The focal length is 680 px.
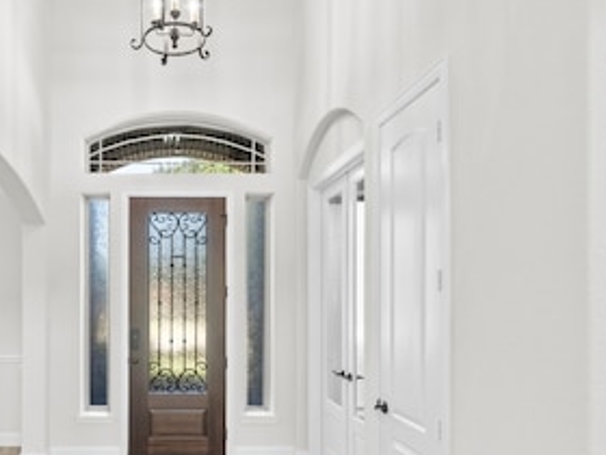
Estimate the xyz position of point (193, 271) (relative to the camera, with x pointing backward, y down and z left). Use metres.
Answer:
(-6.04, 0.40, 0.99)

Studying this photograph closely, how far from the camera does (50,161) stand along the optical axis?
5713 millimetres

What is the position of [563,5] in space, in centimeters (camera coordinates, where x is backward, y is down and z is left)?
(-216, -60, -69)

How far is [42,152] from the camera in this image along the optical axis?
212 inches

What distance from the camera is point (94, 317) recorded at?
19.3 feet

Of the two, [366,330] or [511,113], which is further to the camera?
[366,330]

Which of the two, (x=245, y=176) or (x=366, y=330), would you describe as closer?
(x=366, y=330)

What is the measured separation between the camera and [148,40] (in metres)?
6.02

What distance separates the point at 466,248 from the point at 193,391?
3.84m

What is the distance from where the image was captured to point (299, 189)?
6.15 meters

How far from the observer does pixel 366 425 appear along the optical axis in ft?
12.6

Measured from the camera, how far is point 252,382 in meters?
6.10

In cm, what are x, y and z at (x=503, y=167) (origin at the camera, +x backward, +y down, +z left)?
(-246, -18, -63)

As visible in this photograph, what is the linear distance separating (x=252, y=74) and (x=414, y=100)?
3.20 metres

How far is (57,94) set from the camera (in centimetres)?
582

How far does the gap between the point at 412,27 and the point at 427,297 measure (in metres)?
1.21

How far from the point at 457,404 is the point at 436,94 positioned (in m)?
1.25

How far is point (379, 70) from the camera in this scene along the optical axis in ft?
12.5

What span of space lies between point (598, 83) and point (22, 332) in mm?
5104

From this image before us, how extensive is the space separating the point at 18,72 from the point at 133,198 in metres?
1.70

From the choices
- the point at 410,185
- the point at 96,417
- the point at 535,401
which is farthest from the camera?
the point at 96,417

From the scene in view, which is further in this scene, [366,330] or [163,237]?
[163,237]

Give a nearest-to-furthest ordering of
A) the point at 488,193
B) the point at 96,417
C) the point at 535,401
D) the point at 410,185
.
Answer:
the point at 535,401 → the point at 488,193 → the point at 410,185 → the point at 96,417
